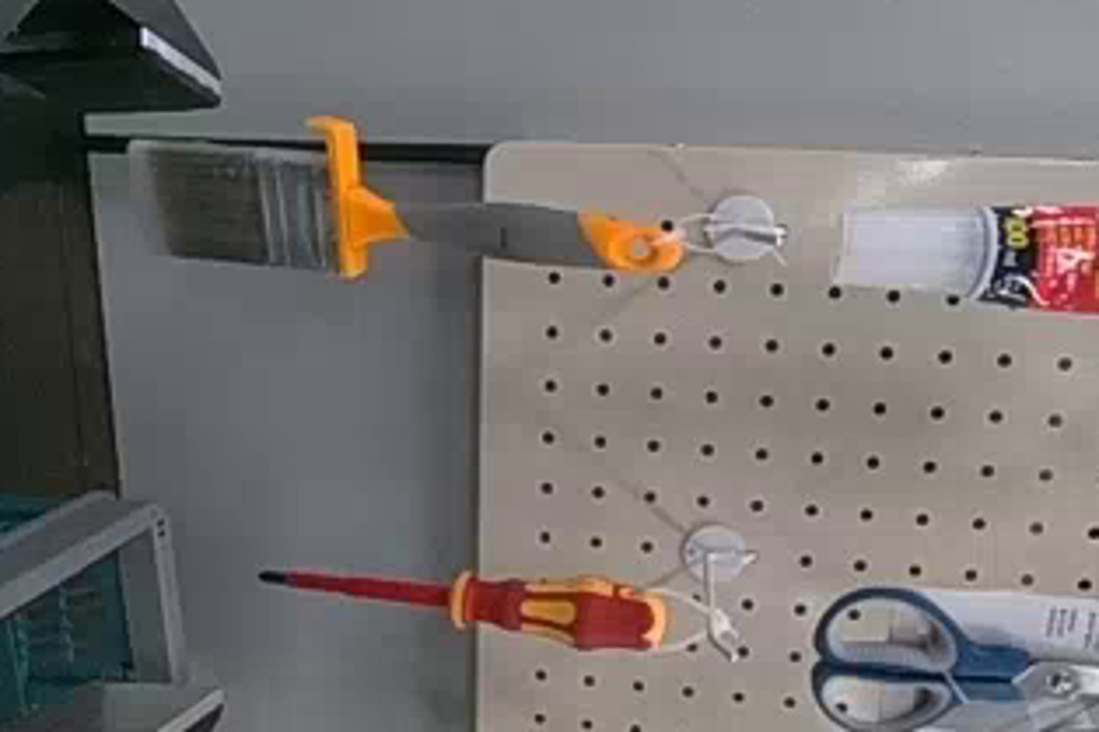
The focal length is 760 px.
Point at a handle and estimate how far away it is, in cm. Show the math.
Location: (589, 614)
Opposite edges: (452, 607), (665, 618)
Size in pixels = √((665 − 452)² + (618 − 607)²) = 213 px
Actual size ≈ 9.8 cm
Distance = focal length × actual size ÷ size in pixels = 760 × 9.8 ÷ 213 = 35.0 cm
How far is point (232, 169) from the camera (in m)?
0.319
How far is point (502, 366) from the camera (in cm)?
41.4
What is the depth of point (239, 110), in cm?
44.0
